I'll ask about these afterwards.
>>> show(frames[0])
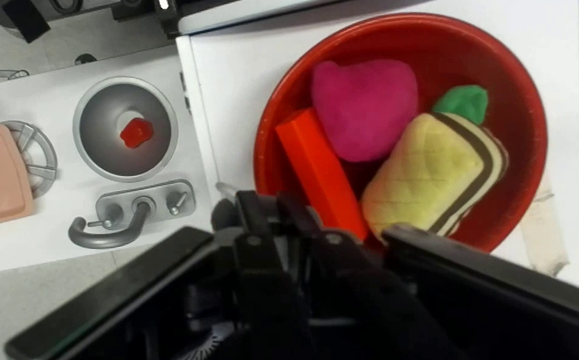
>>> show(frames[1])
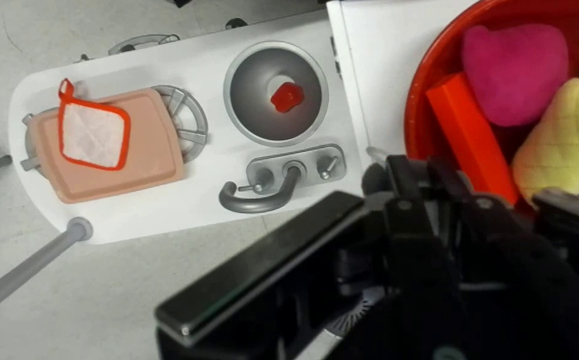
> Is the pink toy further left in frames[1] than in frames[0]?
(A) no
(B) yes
(A)
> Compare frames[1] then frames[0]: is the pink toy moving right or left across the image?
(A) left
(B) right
(A)
